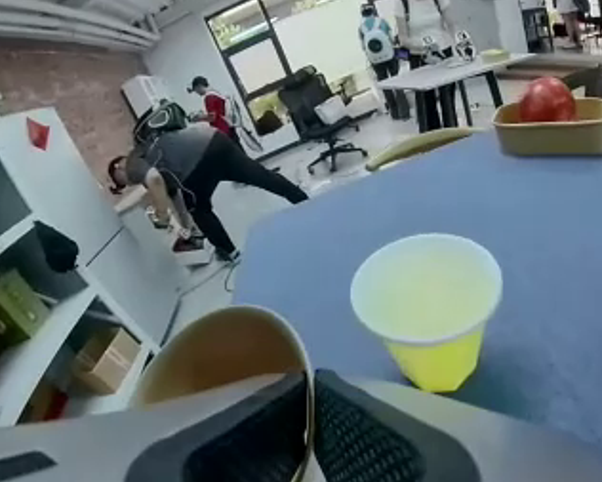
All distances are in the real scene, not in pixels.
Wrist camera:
- distance from pixel x=180, y=298 to pixel x=124, y=311? Reply in plain English.
- They're about 651 mm apart.
- distance from pixel x=522, y=246 to pixel x=551, y=284? Reply in plain English.
- They're about 52 mm apart.
- distance from pixel x=536, y=258 to pixel x=100, y=73? Reply in plain English.
- They're about 3981 mm apart.
- What's farther from the viewpoint: pixel x=180, y=298 or pixel x=522, y=246? Reply in plain English.
- That would be pixel x=180, y=298.
